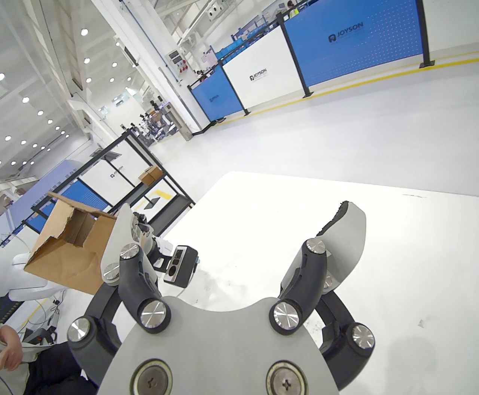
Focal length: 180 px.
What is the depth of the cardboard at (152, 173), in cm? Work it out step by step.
Actual size ≈ 17.4 cm
Opposite edges: (143, 182), (159, 168)
Size in pixels = √((159 - 143)² + (182 - 168)²) = 21 px
Depth = focal length · actual size / size in pixels = 180 · 17.4 / 21 = 149.1 cm
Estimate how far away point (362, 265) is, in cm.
29.2
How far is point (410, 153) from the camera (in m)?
1.134
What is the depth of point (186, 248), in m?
0.314
